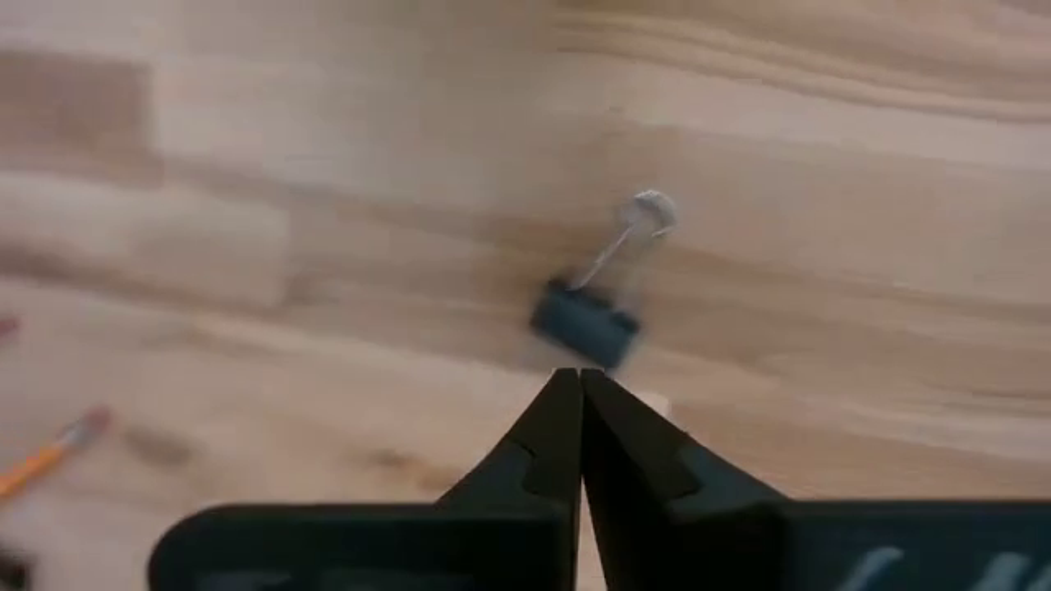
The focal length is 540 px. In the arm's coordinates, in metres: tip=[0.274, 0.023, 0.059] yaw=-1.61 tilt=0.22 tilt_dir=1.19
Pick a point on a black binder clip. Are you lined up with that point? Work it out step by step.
Black binder clip: pixel (587, 322)
Going straight down, the gripper lands at: (612, 293)
Error right in the picture ≈ -0.007 m
Error up in the picture ≈ -0.008 m
Picture right, in the arm's axes = (cos(yaw), sin(yaw)) = (cos(-1.61), sin(-1.61)) = (-0.039, -0.999)
Picture up, in the arm's axes = (-sin(yaw), cos(yaw)) = (0.999, -0.039)
Move = error right · picture right + error up · picture up = -0.007 · (-0.039, -0.999) + (-0.008) · (0.999, -0.039) = (-0.008, 0.007) m
Goal = tip + move = (0.274, 0.023) + (-0.008, 0.007) = (0.266, 0.030) m
Length of the move = √((-0.008)² + 0.007²) = 0.011 m
Lined up (within 0.02 m)? 0.011 < 0.02, so yes
